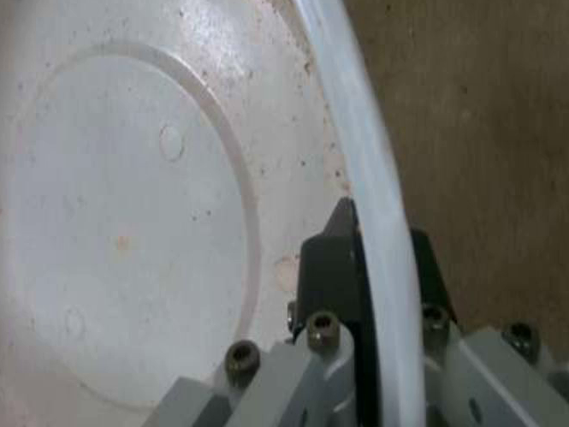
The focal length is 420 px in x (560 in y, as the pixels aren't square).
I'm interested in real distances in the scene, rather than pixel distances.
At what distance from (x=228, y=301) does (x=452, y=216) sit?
61.0 centimetres

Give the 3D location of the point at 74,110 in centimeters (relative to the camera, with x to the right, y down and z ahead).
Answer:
(-9.4, -3.5, 19.4)

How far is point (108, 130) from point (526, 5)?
0.647 meters

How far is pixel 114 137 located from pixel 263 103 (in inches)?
2.73

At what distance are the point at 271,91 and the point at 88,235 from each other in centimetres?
10.1

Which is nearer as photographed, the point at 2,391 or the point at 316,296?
the point at 316,296

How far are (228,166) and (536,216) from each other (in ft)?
2.087

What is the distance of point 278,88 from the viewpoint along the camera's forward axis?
0.542 ft

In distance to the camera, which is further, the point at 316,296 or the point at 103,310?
the point at 103,310

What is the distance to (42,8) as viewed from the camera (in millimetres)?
190

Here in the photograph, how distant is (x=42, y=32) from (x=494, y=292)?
709 mm

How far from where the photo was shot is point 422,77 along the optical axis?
69.5 cm

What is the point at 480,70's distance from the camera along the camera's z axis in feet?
2.127

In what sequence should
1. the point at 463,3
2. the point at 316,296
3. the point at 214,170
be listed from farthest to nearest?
the point at 463,3, the point at 214,170, the point at 316,296

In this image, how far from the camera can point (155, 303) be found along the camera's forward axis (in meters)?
0.197

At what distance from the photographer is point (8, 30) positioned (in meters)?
0.194

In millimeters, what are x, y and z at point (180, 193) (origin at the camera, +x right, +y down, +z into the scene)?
(-45, -7, 186)

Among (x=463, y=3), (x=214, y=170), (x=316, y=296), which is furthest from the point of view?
(x=463, y=3)

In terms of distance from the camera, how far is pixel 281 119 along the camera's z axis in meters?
0.167

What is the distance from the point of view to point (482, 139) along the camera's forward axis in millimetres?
663

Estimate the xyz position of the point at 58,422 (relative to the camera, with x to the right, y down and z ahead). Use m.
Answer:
(-0.108, 0.075, 0.214)

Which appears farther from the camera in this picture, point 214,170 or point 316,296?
point 214,170

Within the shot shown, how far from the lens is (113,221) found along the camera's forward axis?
0.196 metres
